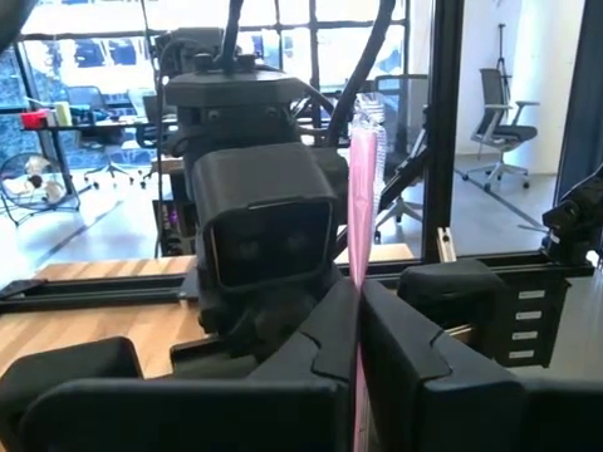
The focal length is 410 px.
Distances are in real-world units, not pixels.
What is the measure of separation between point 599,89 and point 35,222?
472.2 cm

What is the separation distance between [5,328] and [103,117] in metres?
4.219

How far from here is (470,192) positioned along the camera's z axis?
4.139 metres

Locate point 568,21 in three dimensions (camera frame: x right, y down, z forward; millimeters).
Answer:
(2416, -1849, 3540)

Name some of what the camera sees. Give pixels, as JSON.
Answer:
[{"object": "pink utensil", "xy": [358, 188]}]

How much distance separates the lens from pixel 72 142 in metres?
4.413

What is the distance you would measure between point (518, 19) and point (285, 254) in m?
4.785

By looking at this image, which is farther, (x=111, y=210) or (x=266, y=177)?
(x=111, y=210)

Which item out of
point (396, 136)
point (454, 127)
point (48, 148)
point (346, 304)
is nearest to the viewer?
point (346, 304)

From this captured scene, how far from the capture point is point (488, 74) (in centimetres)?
401.4

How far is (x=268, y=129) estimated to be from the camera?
217 millimetres

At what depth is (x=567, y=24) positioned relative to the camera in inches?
140.00

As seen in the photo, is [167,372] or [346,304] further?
[167,372]

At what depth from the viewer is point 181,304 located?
68.3cm

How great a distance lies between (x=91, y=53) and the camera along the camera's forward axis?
4151mm

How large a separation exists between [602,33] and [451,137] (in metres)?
2.835

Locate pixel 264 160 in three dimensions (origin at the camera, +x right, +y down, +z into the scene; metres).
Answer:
(-0.015, -0.027, 0.170)

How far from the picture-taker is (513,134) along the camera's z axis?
410.7 centimetres
